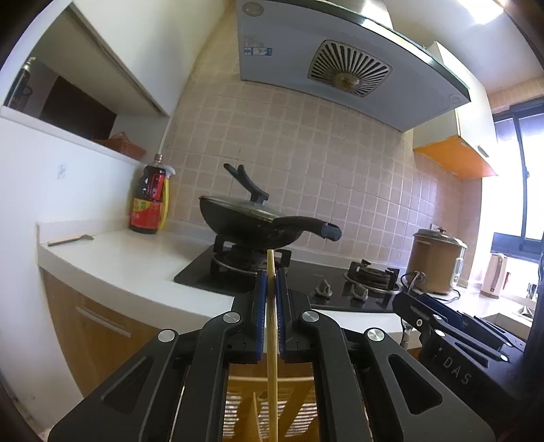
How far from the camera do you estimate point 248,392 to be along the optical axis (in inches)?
5.11

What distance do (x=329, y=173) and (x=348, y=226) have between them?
253 mm

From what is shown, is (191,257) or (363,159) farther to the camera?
(363,159)

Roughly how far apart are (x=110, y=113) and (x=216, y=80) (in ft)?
1.841

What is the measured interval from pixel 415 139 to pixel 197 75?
121.4 centimetres

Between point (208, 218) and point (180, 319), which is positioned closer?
point (180, 319)

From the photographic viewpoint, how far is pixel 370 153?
0.901 metres

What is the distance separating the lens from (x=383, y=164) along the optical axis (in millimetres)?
911

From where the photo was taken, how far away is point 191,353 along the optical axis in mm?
63

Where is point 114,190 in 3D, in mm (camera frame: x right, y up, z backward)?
(-520, 116, -541)

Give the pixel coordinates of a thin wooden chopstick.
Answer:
(272, 326)

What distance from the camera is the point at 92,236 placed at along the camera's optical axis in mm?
435

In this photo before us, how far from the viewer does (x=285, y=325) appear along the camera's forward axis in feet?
0.253

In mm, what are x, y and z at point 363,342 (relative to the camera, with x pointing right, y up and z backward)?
(35, -44, -65)

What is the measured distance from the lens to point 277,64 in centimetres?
68.5

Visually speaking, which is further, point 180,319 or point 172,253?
point 172,253

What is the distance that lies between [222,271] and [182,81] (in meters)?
0.887

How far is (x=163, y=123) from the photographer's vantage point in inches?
30.44
